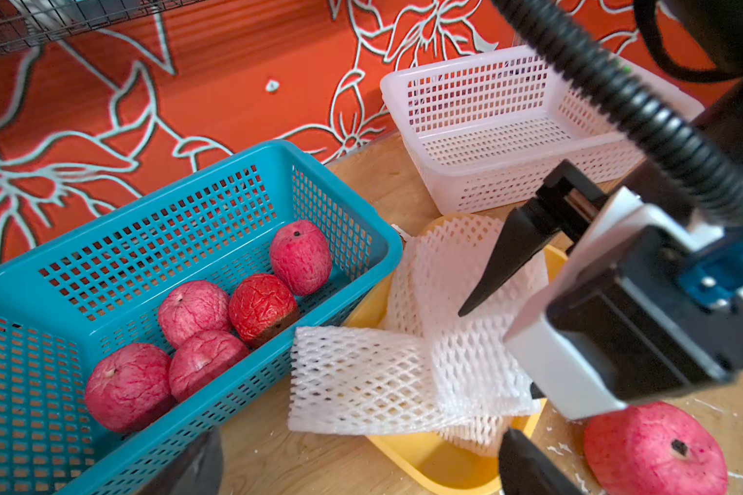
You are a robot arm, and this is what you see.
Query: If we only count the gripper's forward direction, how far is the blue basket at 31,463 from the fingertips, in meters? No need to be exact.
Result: 0.09 m
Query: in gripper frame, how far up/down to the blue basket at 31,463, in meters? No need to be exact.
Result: 0.15 m down
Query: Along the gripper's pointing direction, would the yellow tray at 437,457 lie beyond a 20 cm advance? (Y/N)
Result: N
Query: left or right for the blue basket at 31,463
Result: Left
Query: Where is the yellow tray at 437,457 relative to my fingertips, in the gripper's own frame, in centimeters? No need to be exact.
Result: 7 cm right; 18 cm down; 12 cm forward
